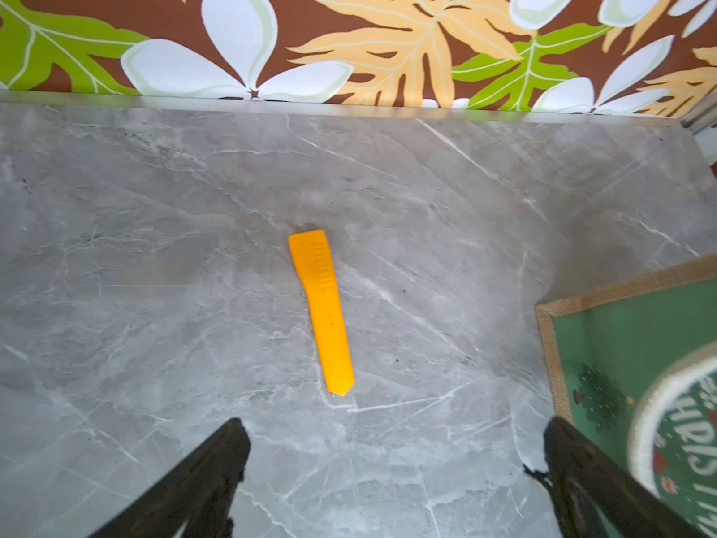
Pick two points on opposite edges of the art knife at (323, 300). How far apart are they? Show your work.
True size ≈ 13.8 cm
Opposite edges: (305, 232), (348, 391)
Apparent size = √((348 − 305)² + (391 − 232)²) = 165 px
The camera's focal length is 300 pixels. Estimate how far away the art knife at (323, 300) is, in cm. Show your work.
Distance = focal length × true size ÷ apparent size = 300 × 13.8 ÷ 165 = 25.1 cm
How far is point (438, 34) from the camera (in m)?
0.327
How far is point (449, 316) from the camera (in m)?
0.304
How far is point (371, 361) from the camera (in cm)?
27.2
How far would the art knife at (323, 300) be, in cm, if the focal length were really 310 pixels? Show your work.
Distance = focal length × true size ÷ apparent size = 310 × 13.8 ÷ 165 = 25.9 cm
